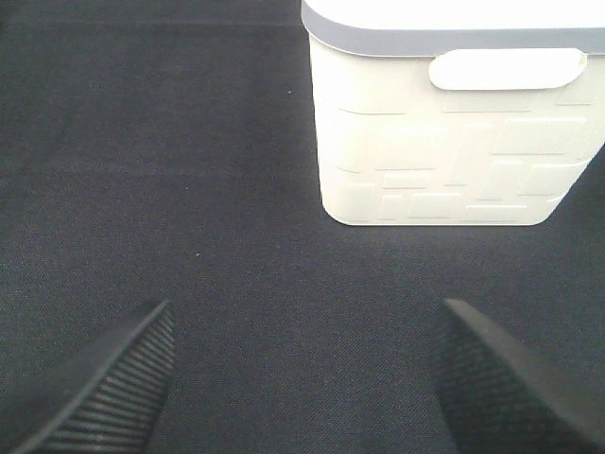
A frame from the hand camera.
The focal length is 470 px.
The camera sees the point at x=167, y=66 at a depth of 58.2 centimetres.
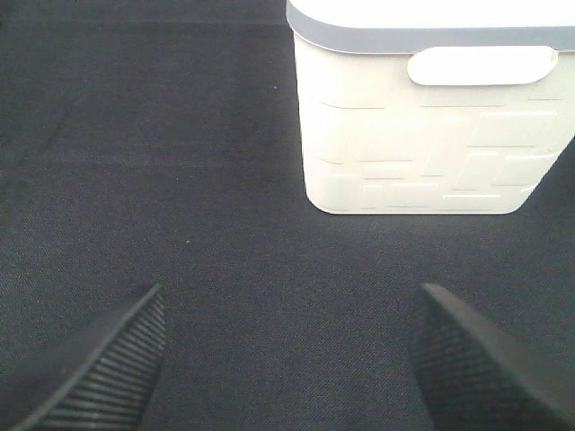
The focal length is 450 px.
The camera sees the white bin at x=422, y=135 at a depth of 34.1 centimetres.
